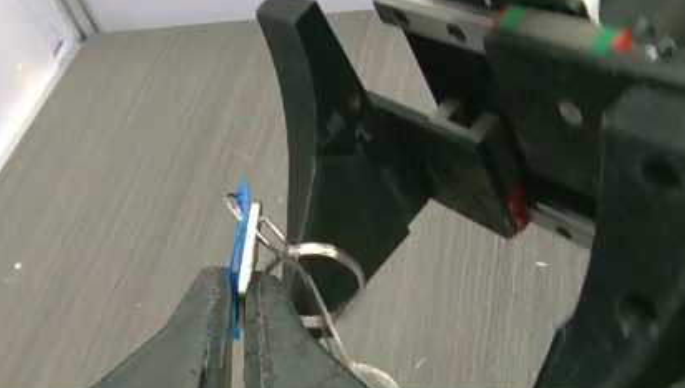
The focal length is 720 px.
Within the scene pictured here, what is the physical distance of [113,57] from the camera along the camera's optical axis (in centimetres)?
92.7

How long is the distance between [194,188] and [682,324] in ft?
1.999

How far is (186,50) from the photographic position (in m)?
0.894

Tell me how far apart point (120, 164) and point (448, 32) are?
647 millimetres

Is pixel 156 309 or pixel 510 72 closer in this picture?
pixel 510 72

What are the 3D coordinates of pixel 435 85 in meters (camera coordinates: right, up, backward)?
(0.027, 0.033, -0.226)

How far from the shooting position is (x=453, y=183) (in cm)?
24.2

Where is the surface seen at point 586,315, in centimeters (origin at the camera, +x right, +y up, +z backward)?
(5.2, -2.6, -16.2)

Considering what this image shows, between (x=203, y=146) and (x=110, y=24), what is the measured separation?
34.6 cm

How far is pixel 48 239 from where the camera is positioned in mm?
718

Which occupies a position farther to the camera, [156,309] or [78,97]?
[78,97]

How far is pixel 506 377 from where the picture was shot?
0.524 metres

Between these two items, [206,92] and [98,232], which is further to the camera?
[206,92]

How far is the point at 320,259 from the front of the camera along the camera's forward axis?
0.239m

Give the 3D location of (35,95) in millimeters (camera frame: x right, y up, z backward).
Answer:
(-404, 130, -899)

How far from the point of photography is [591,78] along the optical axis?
0.153 meters

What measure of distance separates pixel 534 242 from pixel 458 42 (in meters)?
0.433

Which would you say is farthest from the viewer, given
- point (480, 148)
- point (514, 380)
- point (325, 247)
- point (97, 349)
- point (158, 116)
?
point (158, 116)

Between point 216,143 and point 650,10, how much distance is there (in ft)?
2.007

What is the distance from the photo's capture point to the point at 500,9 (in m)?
0.177

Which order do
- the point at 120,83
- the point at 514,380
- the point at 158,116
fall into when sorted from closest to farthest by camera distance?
1. the point at 514,380
2. the point at 158,116
3. the point at 120,83

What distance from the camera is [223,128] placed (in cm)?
77.7
